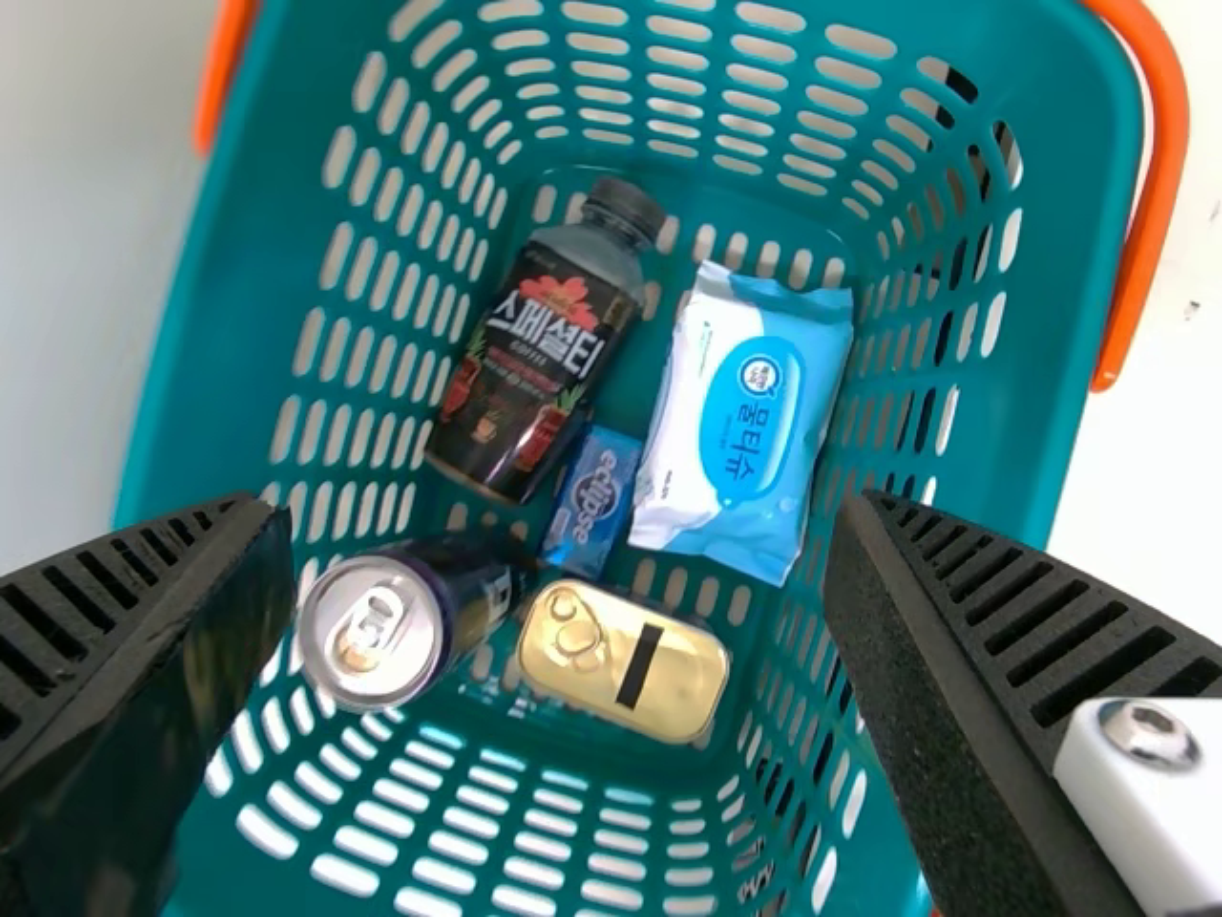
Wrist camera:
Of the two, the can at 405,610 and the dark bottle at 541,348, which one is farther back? the dark bottle
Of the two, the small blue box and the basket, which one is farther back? the small blue box
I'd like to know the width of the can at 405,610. 2.0 inches
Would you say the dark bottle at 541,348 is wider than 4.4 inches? no
